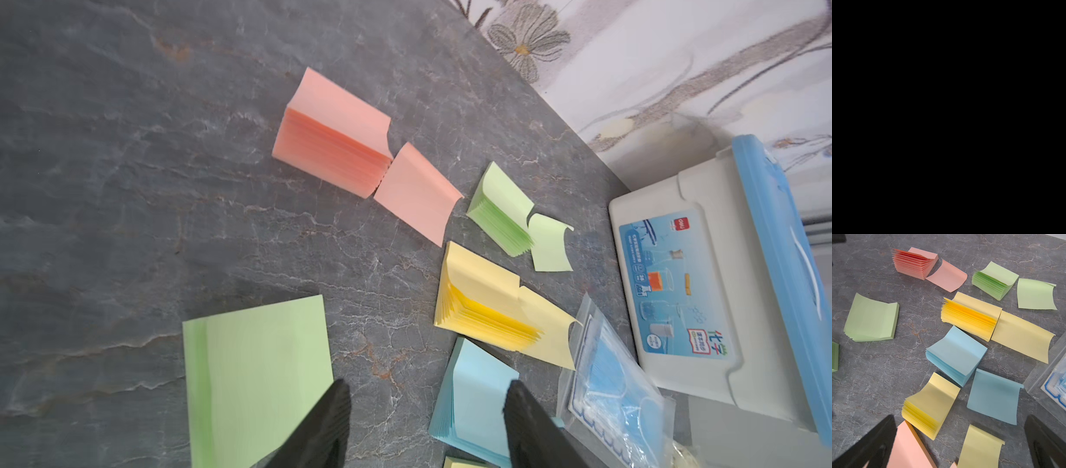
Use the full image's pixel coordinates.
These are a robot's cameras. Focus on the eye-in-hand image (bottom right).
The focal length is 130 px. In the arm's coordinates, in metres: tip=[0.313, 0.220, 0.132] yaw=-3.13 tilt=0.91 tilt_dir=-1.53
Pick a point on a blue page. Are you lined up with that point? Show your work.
Blue page: pixel (994, 396)
Where the gripper would land, going straight down: (963, 419)
Offset right in the picture ≈ 0.049 m
Offset up in the picture ≈ 0.032 m
Picture right, in the arm's axes = (cos(yaw), sin(yaw)) = (cos(-3.13), sin(-3.13)) = (-1.000, -0.012)
Picture up, in the arm's axes = (-sin(yaw), cos(yaw)) = (0.012, -1.000)
Move = offset right × picture right + offset up × picture up = 0.049 × (-1.000, -0.012) + 0.032 × (0.012, -1.000) = (-0.049, -0.033) m
Goal = tip + move = (0.313, 0.220) + (-0.049, -0.033) = (0.264, 0.187) m
Length of the move = √((-0.049)² + (-0.033)²) = 0.059 m
Lined up (within 0.02 m)? 0.059 ≥ 0.02, so no
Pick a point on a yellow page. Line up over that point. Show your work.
Yellow page: pixel (982, 449)
Where the gripper would land, going straight down: (963, 419)
Offset right in the picture ≈ 0.027 m
Offset up in the picture ≈ -0.034 m
Picture right, in the arm's axes = (cos(yaw), sin(yaw)) = (cos(-3.13), sin(-3.13)) = (-1.000, -0.012)
Picture up, in the arm's axes = (-sin(yaw), cos(yaw)) = (0.012, -1.000)
Move = offset right × picture right + offset up × picture up = 0.027 × (-1.000, -0.012) + (-0.034) × (0.012, -1.000) = (-0.027, 0.034) m
Goal = tip + move = (0.313, 0.220) + (-0.027, 0.034) = (0.286, 0.254) m
Length of the move = √((-0.027)² + 0.034²) = 0.043 m
Lined up already (within 0.02 m)? 0.043 ≥ 0.02, so no
